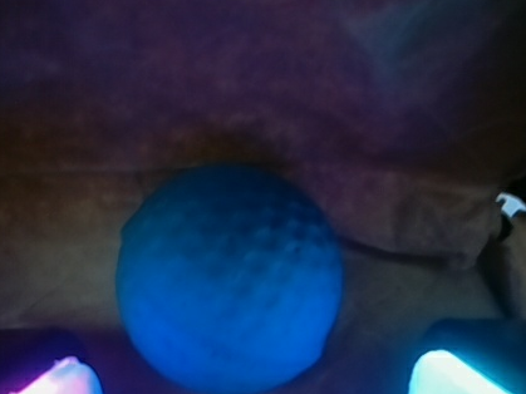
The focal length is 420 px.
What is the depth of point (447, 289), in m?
0.09
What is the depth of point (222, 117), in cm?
7.0
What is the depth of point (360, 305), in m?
0.09
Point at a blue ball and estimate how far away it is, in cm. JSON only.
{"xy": [229, 275], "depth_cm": 6.1}
